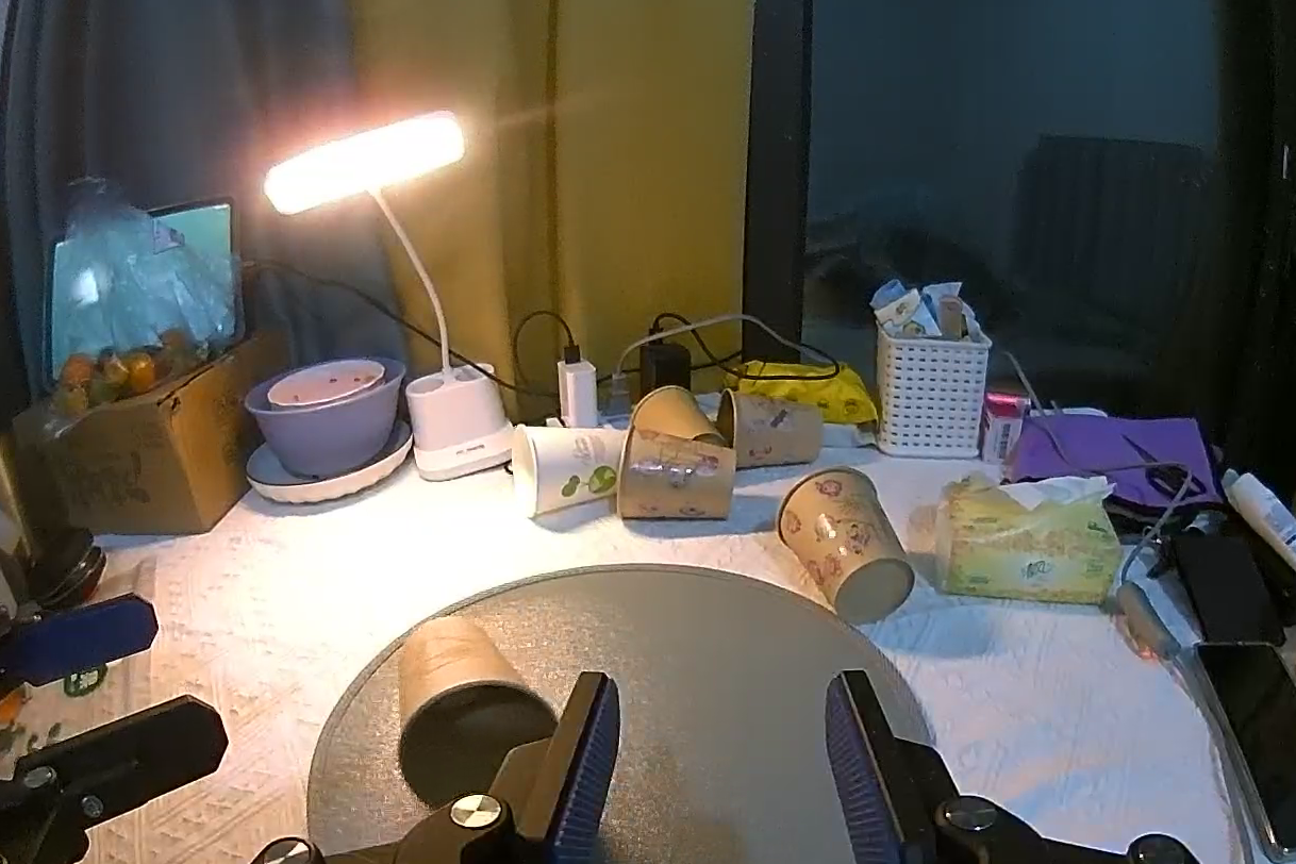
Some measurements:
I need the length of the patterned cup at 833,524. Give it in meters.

about 0.101 metres

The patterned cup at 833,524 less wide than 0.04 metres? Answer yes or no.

no

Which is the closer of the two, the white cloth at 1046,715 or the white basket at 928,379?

the white cloth

